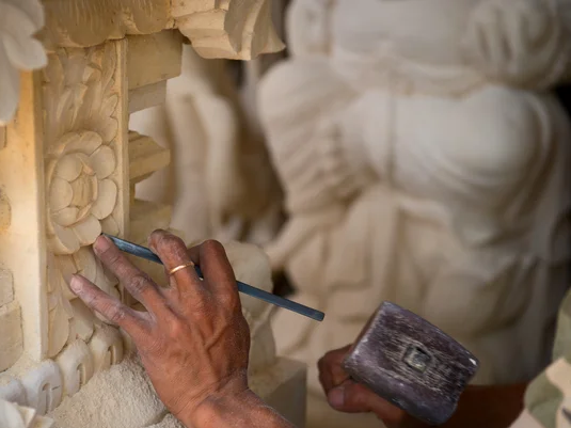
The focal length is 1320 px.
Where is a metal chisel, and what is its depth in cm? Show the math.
Location: (241, 285)
Endpoints: (102, 234), (322, 317)
Size in the image = √((322 - 102)² + (317 - 234)²) = 235 px
Real size ≈ 20.6 cm
Depth = focal length × real size / size in the image = 1320 × 20.6 / 235 = 115.7 cm
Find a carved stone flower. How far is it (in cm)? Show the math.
Location: (79, 191)
Endpoints: (72, 253), (88, 131)
Size in the image = √((88 - 72)² + (253 - 131)²) = 123 px
Real size ≈ 10.4 cm
Depth = focal length × real size / size in the image = 1320 × 10.4 / 123 = 111.6 cm
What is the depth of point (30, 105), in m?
1.04
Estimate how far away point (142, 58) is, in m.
1.19
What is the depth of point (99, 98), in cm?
111.9
